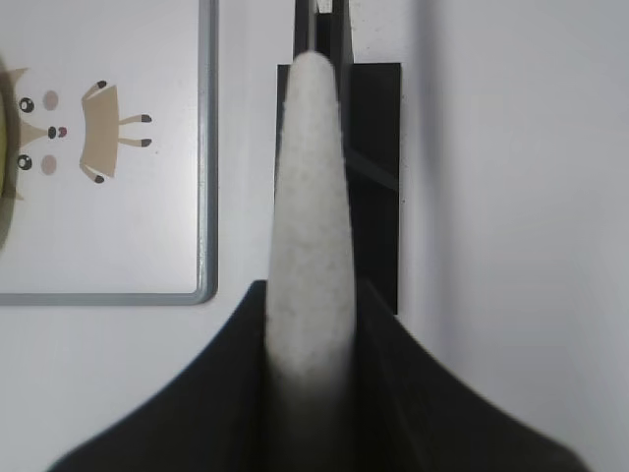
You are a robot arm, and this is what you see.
How far into the scene is the board seen at <119, 247>, counting from the camera?
Answer: Close to 315 mm.
The black slotted stand seen at <379, 147> — depth?
Answer: Its depth is about 302 mm.
Check if the point at <410, 347> is closer to camera than the point at <489, 208>. True or false?
Answer: true
Camera distance of the point at <609, 303>?
Answer: Roughly 289 mm.
Along the viewing direction, how far away is the knife seen at <310, 196>?
Answer: The camera is 103 mm from the knife seen at <310, 196>.
Estimate depth: the point at <139, 77>.
Answer: Somewhere near 318 mm.
Now determine: the point at <14, 114> or the point at <405, 332>, which is farther from the camera?
Answer: That would be the point at <14, 114>.
